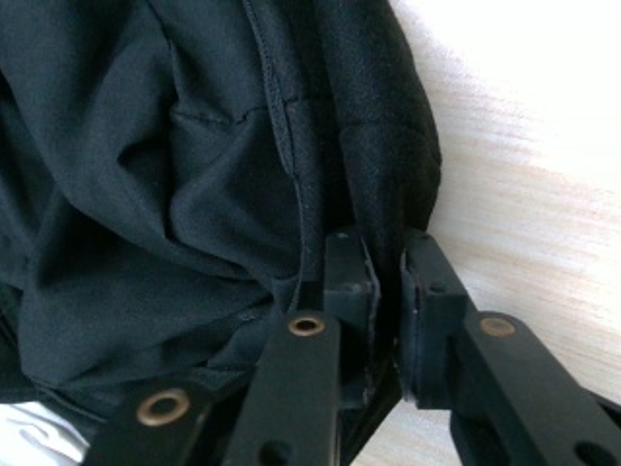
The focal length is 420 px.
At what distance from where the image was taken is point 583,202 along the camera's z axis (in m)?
0.115

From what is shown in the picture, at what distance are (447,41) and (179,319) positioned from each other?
0.384 feet

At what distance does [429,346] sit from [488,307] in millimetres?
67

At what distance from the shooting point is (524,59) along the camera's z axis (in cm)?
11.6

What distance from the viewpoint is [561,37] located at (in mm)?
111

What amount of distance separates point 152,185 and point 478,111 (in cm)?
9.4

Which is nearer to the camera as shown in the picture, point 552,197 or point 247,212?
point 247,212

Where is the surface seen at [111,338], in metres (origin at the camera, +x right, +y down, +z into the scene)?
(-0.062, 0.033, 0.136)

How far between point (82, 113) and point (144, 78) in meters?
0.025

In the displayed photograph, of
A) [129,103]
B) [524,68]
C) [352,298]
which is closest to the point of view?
[352,298]

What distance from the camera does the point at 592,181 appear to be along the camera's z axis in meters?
0.113

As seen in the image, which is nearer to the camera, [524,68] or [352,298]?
[352,298]

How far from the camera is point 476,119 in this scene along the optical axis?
0.125 metres

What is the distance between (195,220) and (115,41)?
0.172ft

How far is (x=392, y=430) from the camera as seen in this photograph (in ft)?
0.508

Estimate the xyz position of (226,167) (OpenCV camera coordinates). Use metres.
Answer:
(-0.018, -0.014, 0.090)

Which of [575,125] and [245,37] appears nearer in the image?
[245,37]

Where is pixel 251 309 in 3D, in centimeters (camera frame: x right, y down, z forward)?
(-1.8, 2.4, 13.4)

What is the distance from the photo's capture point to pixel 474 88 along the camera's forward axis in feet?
0.407

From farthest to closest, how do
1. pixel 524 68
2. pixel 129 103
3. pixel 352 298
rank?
pixel 524 68 → pixel 129 103 → pixel 352 298

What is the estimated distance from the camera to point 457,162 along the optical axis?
13.0cm

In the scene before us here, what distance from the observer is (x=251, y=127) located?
3.49 inches

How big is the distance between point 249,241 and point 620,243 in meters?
0.102
